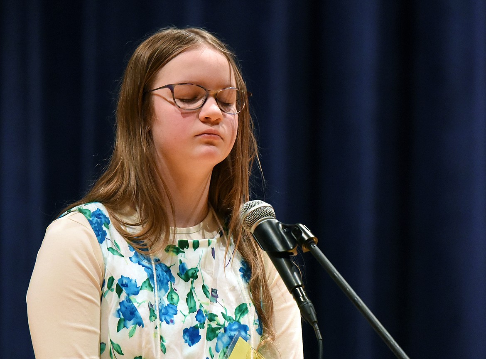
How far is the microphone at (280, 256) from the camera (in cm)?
459.3
